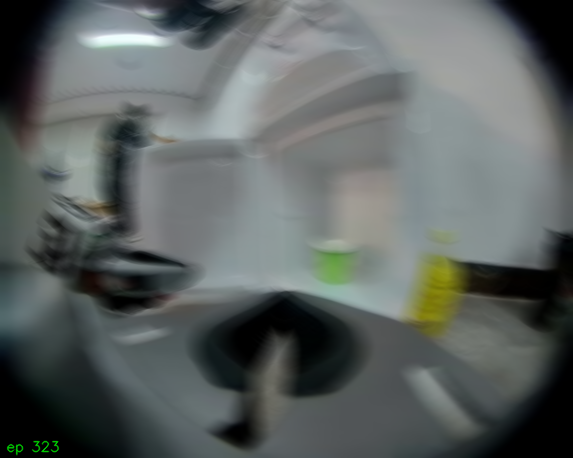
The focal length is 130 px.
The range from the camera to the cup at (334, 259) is 9.4 in.
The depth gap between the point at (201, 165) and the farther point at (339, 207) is 2.9 in.
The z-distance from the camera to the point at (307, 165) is 13.7 in.
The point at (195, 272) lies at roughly 11.0 in from the camera.
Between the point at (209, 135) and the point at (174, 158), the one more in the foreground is the point at (174, 158).
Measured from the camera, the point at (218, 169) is 11.2 in away.
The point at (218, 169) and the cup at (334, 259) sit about 12.4 in from each other.
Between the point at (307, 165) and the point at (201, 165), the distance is 10.5 in.
